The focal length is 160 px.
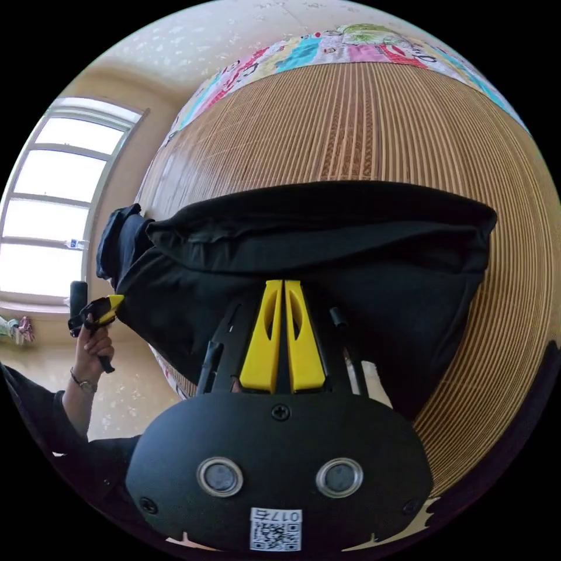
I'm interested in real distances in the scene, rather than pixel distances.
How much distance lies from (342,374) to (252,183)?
0.213 m

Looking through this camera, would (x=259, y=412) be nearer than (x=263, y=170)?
Yes

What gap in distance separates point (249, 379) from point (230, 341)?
0.021 m

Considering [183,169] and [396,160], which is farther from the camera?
[183,169]

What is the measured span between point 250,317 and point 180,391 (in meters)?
0.285

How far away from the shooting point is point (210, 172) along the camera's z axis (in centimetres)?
22.9

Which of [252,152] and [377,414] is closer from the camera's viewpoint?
[377,414]

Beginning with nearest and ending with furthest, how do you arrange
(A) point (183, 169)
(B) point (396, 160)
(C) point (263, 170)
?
(B) point (396, 160) < (C) point (263, 170) < (A) point (183, 169)

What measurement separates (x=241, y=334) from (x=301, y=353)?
1.20 inches

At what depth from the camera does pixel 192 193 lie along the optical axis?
9.93 inches

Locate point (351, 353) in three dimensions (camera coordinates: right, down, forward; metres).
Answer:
(0.033, 0.031, 0.069)

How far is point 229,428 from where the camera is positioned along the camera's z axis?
0.039 meters

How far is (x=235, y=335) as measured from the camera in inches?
2.99

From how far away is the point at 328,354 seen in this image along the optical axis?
0.068m

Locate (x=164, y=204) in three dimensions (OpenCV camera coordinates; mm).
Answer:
(-300, -209, 328)

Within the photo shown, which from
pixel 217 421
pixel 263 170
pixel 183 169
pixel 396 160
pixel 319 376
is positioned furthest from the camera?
pixel 183 169

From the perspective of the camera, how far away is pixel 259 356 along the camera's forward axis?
68 mm

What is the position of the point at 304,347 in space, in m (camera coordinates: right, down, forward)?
(0.011, 0.028, 0.072)

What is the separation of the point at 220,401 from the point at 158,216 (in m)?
0.484

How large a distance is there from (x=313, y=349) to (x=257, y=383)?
29 mm

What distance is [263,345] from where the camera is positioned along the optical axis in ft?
0.238

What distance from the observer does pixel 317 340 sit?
7.5 centimetres

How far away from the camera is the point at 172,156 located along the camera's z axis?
1.215ft
